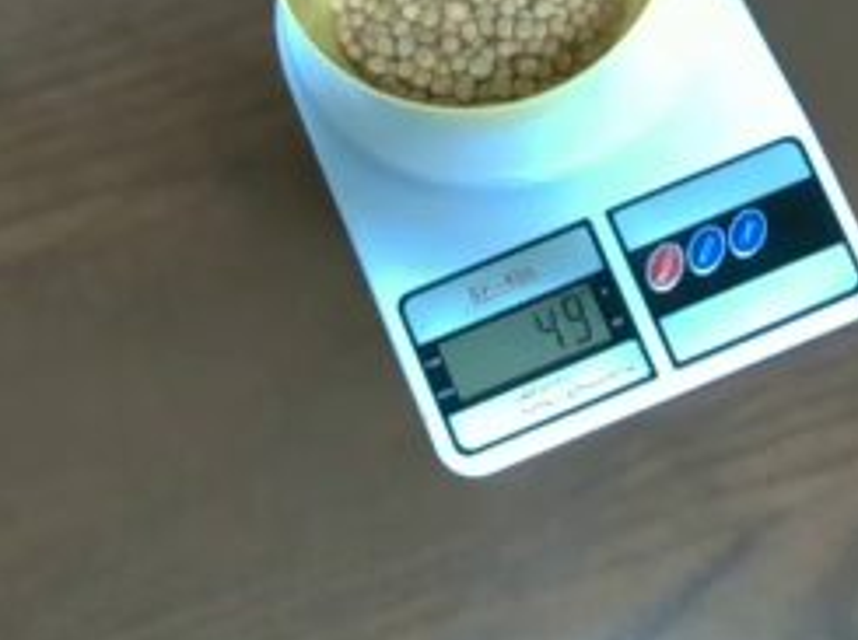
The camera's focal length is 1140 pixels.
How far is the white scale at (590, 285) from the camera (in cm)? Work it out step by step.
True size ≈ 15.0 cm
Edges: (358, 251), (784, 81)
Size in pixels = √((784 - 358)² + (251 - 81)²) = 459 px
Depth = focal length · true size / size in pixels = 1140 · 15.0 / 459 = 37.3 cm
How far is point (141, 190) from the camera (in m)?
0.406
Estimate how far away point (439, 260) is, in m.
0.367
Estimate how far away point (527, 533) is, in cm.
36.4
